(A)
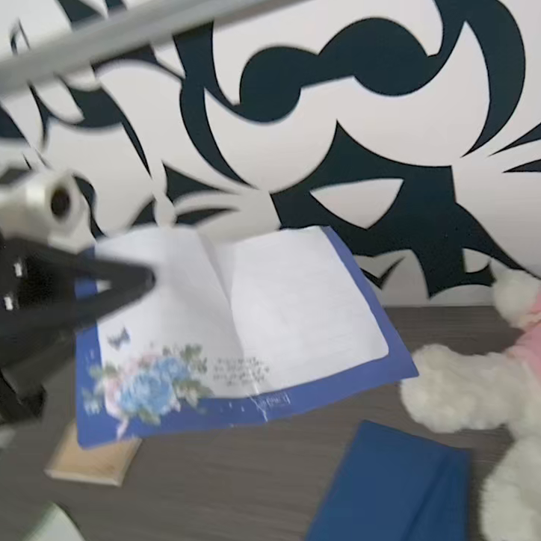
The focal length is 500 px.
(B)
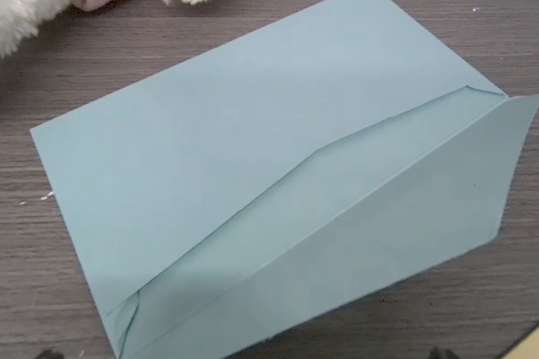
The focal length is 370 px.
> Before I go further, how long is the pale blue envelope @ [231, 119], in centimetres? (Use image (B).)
I'd put the pale blue envelope @ [231, 119] at 21.9 cm.
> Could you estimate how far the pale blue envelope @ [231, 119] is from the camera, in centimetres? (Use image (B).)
Estimated at 18.0 cm.
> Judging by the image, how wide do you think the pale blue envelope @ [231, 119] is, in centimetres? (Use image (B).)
That'd be about 13.8 cm.
